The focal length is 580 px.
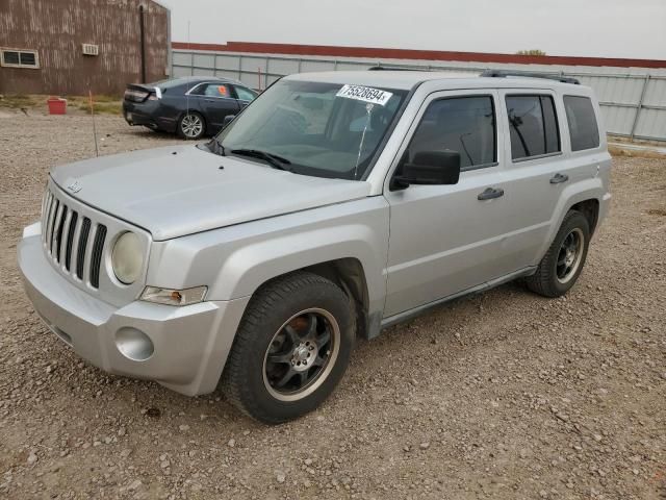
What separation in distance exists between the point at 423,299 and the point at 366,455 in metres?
1.18

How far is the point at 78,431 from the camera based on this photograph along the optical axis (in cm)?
301

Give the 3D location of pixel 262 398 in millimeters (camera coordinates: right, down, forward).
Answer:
(-364, 769, 2992)

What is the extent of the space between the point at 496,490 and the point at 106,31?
23.4m

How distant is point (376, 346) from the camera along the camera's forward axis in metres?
4.17

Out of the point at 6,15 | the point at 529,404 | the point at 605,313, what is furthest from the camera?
the point at 6,15

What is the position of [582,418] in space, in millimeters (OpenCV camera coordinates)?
(1498, 1010, 3469)

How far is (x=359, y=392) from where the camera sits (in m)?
3.58

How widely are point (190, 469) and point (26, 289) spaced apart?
1.34 metres

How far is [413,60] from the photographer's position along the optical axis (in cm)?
2475

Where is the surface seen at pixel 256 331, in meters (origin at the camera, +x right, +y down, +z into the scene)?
(-0.37, 0.40, 2.82)

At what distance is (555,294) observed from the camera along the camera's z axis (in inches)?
205

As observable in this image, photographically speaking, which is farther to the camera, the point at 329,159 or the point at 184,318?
the point at 329,159

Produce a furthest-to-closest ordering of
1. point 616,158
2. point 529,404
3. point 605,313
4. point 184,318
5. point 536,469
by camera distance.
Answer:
point 616,158
point 605,313
point 529,404
point 536,469
point 184,318

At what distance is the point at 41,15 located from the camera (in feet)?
67.4

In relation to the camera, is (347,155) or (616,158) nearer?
(347,155)

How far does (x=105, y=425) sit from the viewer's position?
3076 mm

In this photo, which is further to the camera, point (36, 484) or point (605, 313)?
point (605, 313)

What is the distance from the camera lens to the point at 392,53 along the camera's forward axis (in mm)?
31062

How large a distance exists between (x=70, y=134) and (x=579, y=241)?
11.1 m

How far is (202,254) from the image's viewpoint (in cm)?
255

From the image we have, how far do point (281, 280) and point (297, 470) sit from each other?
0.95 metres

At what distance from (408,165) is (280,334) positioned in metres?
1.17
